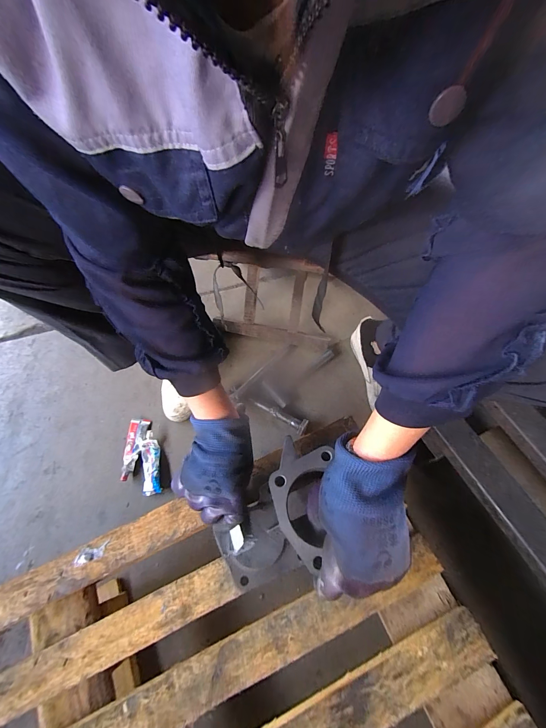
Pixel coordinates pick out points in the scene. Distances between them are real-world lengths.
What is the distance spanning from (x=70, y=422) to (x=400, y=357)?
2.292 feet

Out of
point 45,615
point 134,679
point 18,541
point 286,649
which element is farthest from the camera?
point 18,541

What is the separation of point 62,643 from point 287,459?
0.361 m

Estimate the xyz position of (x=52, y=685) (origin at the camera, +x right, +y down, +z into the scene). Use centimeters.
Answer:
(-26.2, 38.2, 34.7)

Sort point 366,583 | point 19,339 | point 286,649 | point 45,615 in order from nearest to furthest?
point 366,583, point 286,649, point 45,615, point 19,339

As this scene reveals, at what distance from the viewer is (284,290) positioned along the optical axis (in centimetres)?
75.7

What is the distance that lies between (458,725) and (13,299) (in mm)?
705

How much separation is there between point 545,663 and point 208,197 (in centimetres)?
73.0

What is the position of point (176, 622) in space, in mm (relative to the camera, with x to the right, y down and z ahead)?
(-121, 324, 367)

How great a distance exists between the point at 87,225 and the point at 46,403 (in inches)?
23.96

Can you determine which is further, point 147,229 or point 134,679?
point 134,679

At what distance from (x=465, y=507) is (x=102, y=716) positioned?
635mm

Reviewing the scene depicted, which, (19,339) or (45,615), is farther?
(19,339)

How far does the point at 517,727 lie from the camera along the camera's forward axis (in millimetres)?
310

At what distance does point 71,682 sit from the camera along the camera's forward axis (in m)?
0.348

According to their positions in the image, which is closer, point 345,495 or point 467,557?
point 345,495

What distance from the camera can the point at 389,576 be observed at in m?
0.257

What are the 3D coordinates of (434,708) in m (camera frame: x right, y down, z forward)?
(0.184, 0.393, 0.333)

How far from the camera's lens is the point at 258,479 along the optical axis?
0.435m

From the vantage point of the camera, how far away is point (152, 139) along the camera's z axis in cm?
15.3

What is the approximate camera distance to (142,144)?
154mm

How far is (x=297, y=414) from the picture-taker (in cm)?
61.4

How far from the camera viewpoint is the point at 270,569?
1.216ft
